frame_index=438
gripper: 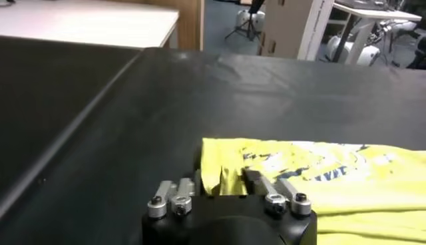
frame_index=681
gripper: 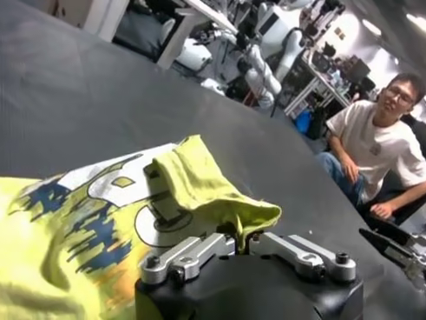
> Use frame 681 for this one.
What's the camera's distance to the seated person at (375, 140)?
1.501 m
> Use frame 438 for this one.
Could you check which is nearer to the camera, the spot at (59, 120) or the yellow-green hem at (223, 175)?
The yellow-green hem at (223, 175)
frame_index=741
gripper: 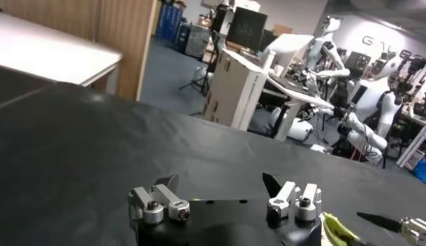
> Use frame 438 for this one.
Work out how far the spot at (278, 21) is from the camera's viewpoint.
1.437 m
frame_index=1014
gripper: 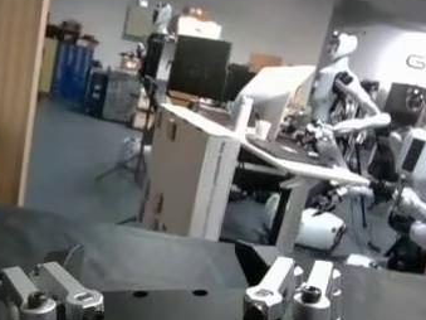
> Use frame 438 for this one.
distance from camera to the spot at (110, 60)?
0.511 m
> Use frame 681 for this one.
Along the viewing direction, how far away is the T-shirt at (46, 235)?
0.210 m
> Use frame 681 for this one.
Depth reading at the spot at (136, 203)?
0.258 m
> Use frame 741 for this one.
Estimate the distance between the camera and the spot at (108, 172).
0.360 m
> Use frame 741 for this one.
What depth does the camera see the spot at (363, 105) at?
1.881 m
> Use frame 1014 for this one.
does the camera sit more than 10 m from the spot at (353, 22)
Nope
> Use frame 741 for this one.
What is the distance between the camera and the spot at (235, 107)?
1.337 m
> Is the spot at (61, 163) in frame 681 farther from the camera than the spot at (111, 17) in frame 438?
Nope
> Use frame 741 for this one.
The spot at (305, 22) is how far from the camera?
6.114 m
